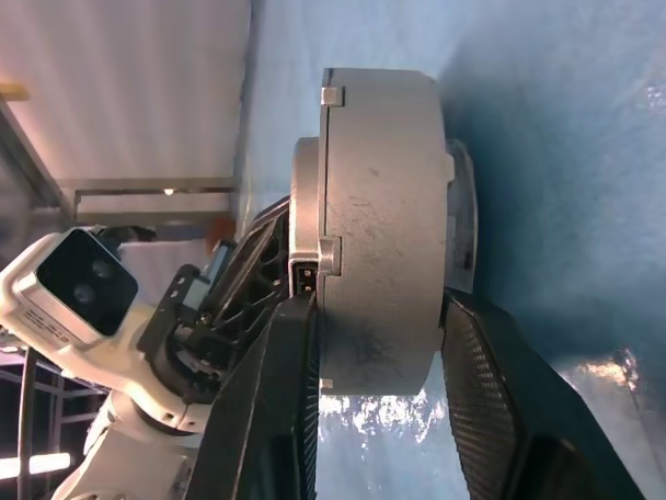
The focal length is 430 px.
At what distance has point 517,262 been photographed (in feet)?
0.353

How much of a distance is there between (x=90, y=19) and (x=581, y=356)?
0.821 meters

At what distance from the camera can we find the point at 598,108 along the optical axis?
87 mm

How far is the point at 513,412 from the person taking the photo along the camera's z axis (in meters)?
0.061

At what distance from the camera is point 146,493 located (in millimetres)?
204

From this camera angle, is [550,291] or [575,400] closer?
[575,400]

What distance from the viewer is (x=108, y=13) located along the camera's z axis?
26.40 inches

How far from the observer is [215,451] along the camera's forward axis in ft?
0.196

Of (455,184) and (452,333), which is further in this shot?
(455,184)

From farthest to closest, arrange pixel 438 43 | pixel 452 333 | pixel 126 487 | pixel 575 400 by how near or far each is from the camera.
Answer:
pixel 126 487, pixel 438 43, pixel 452 333, pixel 575 400

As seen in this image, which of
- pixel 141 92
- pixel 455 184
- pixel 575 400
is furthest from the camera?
pixel 141 92

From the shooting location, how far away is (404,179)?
8.7cm

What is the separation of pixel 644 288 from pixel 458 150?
5.6 cm

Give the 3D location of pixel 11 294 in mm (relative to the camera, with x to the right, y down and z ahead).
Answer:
(-123, 17, 163)

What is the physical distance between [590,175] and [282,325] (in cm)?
6.9

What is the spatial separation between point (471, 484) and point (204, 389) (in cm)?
13.9

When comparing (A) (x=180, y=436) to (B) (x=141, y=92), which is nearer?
(A) (x=180, y=436)

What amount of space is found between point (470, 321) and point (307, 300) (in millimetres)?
32

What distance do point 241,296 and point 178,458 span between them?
11.4 centimetres

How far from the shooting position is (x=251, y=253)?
0.498 ft

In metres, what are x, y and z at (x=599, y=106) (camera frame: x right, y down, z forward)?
(0.053, -0.028, 0.087)

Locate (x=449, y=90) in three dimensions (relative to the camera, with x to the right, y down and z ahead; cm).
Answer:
(3.7, -5.1, 13.9)

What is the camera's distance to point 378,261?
0.087 m
